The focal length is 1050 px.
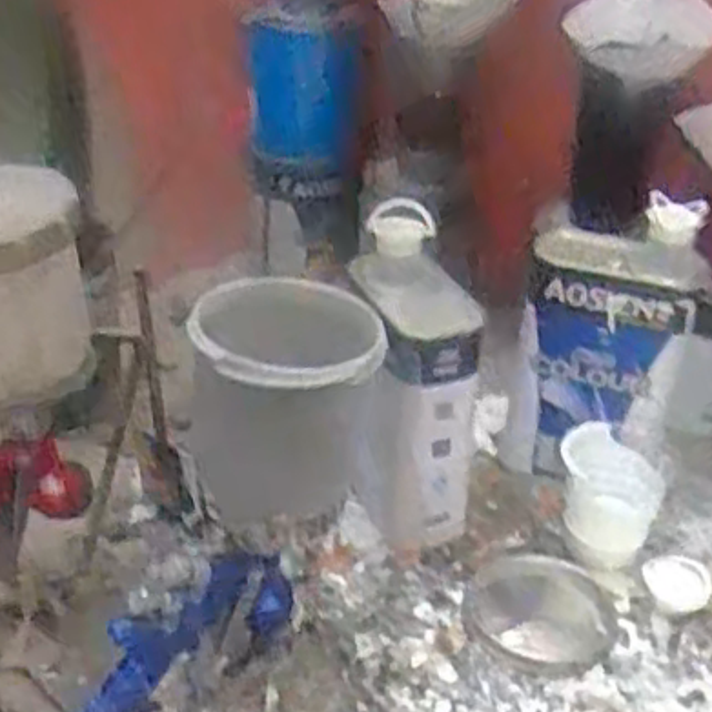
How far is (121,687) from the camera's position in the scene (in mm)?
576

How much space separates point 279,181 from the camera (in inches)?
40.30

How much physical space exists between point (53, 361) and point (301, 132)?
1.811ft

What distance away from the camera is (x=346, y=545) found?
747 mm

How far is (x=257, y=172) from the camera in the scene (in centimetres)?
100.7

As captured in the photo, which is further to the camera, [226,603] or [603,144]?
[603,144]

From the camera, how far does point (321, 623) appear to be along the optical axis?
66.1cm

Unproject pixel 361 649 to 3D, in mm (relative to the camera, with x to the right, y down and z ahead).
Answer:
(3, 184, 656)

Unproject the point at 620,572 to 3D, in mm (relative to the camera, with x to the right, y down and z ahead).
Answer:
(182, 149, 730)

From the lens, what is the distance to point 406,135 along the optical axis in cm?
101.2

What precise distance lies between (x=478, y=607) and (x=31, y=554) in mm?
317

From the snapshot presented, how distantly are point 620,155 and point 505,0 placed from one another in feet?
0.546

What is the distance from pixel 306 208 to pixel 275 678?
54.8 cm

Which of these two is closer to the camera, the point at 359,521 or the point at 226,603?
the point at 226,603

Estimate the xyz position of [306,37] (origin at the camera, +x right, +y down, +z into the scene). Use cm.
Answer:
(-4.7, -30.0, 99.6)

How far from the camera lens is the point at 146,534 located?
75.8 centimetres

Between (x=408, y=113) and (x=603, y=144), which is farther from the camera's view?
(x=408, y=113)

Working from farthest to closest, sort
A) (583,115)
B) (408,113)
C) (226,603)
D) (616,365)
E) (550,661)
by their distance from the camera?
1. (408,113)
2. (583,115)
3. (616,365)
4. (550,661)
5. (226,603)

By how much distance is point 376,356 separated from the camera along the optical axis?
0.523m

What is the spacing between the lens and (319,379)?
1.619 feet

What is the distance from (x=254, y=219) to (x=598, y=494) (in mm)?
488

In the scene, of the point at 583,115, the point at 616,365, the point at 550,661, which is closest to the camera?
the point at 550,661

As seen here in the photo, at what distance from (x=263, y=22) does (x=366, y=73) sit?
0.108 metres
